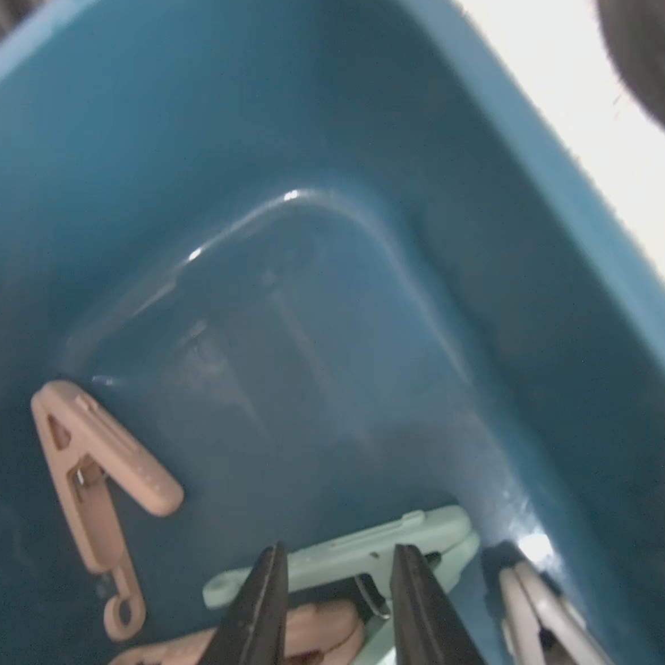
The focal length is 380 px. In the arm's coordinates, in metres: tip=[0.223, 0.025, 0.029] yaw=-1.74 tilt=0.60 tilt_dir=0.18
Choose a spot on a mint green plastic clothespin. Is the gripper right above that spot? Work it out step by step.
Mint green plastic clothespin: at (440, 531)
Where the gripper would land: (350, 545)
Offset right in the picture ≈ 0.024 m
Offset up in the picture ≈ 0.006 m
Picture right, in the arm's axes = (cos(yaw), sin(yaw)) = (cos(-1.74), sin(-1.74)) = (-0.168, -0.986)
Picture up, in the arm's axes = (-sin(yaw), cos(yaw)) = (0.986, -0.168)
Move = offset right * picture right + offset up * picture up = 0.024 * (-0.168, -0.986) + 0.006 * (0.986, -0.168) = (0.002, -0.025) m
Goal = tip + move = (0.223, 0.025) + (0.002, -0.025) = (0.225, 0.000) m
Length of the move = sqrt(0.002^2 + (-0.025)^2) = 0.025 m
Lined up (within 0.02 m)? 0.025 >= 0.02, so no
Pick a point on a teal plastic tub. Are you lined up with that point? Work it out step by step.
Teal plastic tub: at (240, 205)
Where the gripper would land: (350, 545)
Offset right in the picture ≈ -0.036 m
Offset up in the picture ≈ 0.093 m
Picture right, in the arm's axes = (cos(yaw), sin(yaw)) = (cos(-1.74), sin(-1.74)) = (-0.168, -0.986)
Picture up, in the arm's axes = (-sin(yaw), cos(yaw)) = (0.986, -0.168)
Move = offset right * picture right + offset up * picture up = -0.036 * (-0.168, -0.986) + 0.093 * (0.986, -0.168) = (0.098, 0.020) m
Goal = tip + move = (0.223, 0.025) + (0.098, 0.020) = (0.321, 0.045) m
Length of the move = sqrt(0.098^2 + 0.020^2) = 0.100 m
Lined up (within 0.02 m)? 0.100 >= 0.02, so no
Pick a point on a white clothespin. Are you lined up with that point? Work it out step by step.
White clothespin: at (538, 609)
Where the gripper would land: (350, 545)
Offset right in the picture ≈ 0.047 m
Offset up in the picture ≈ -0.009 m
Picture right, in the arm's axes = (cos(yaw), sin(yaw)) = (cos(-1.74), sin(-1.74)) = (-0.168, -0.986)
Picture up, in the arm's axes = (-sin(yaw), cos(yaw)) = (0.986, -0.168)
Move = offset right * picture right + offset up * picture up = 0.047 * (-0.168, -0.986) + (-0.009) * (0.986, -0.168) = (-0.017, -0.045) m
Goal = tip + move = (0.223, 0.025) + (-0.017, -0.045) = (0.206, -0.020) m
Length of the move = sqrt((-0.017)^2 + (-0.045)^2) = 0.048 m
Lined up (within 0.02 m)? 0.048 >= 0.02, so no
